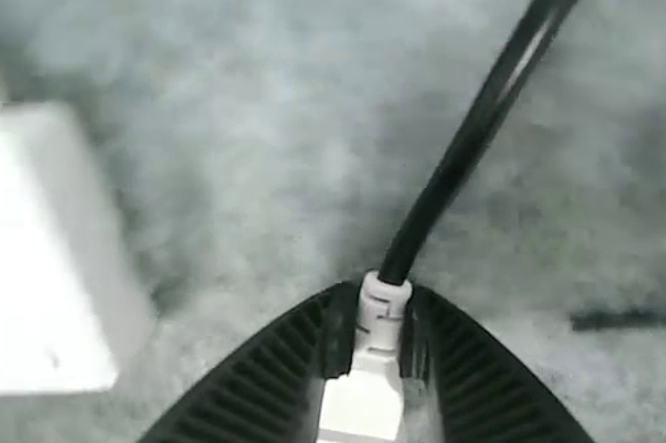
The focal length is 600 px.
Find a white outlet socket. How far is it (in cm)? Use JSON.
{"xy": [41, 262], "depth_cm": 9.4}
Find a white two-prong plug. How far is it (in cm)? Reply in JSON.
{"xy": [362, 401], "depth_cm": 12.0}
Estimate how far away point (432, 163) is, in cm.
10.7
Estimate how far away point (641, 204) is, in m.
0.110
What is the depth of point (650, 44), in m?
0.097
